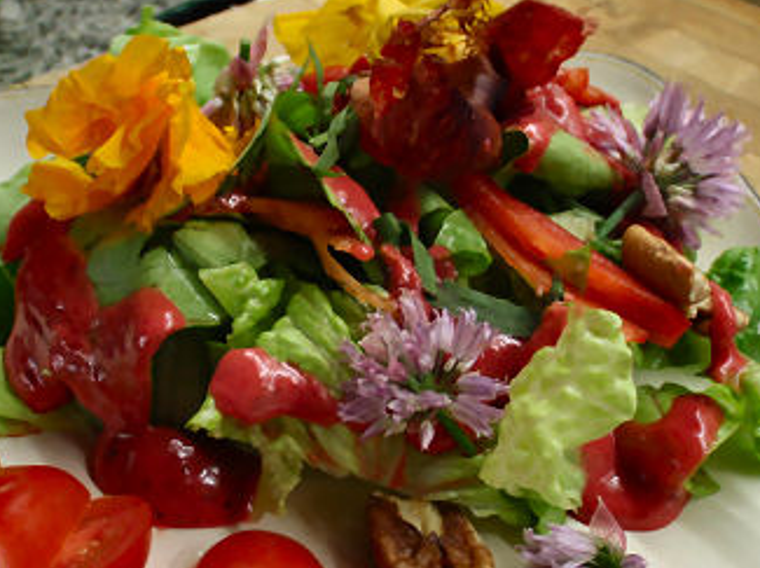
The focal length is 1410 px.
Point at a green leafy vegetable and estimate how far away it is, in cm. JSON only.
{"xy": [562, 412], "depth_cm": 24.2}
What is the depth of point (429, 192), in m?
0.271
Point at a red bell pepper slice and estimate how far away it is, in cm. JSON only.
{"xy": [557, 244], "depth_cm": 26.9}
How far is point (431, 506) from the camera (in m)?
0.254
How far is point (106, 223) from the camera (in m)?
0.266
